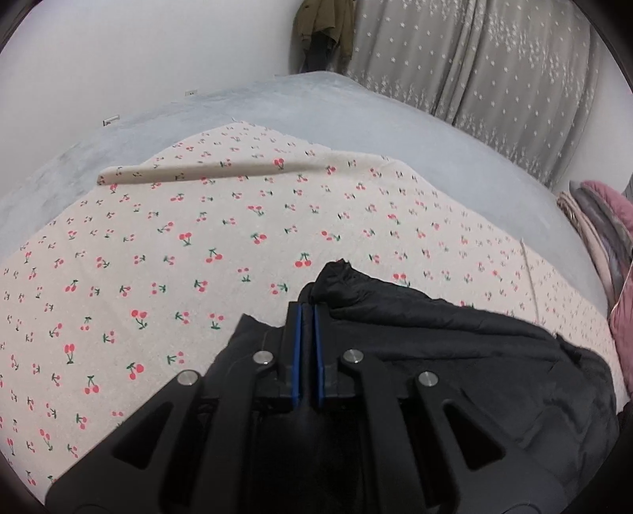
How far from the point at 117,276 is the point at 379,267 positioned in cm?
23.1

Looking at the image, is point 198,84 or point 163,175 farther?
point 198,84

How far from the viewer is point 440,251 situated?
0.801 ft

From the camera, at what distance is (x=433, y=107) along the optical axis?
1534 mm

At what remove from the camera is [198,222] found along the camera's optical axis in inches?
8.46

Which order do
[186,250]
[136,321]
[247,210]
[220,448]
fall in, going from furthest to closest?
[247,210] → [186,250] → [136,321] → [220,448]

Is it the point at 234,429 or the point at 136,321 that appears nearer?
the point at 234,429

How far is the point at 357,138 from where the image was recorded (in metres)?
0.45

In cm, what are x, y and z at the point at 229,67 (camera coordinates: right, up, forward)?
(-48.7, 113.2, 114.0)

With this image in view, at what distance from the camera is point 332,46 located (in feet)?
4.56

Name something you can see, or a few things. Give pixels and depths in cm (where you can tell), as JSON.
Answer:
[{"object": "grey-blue bed", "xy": [356, 118], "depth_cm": 55.3}, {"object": "hanging olive jacket", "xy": [325, 23]}, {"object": "large black padded garment", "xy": [454, 356]}]

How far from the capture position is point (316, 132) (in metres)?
0.43

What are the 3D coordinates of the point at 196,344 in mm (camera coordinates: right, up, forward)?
(-74, -62, 141)

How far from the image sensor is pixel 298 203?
252 millimetres

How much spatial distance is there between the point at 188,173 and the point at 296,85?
2.265ft

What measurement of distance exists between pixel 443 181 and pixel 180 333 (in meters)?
0.46

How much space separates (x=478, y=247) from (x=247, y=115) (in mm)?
487

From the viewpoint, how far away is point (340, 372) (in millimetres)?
73
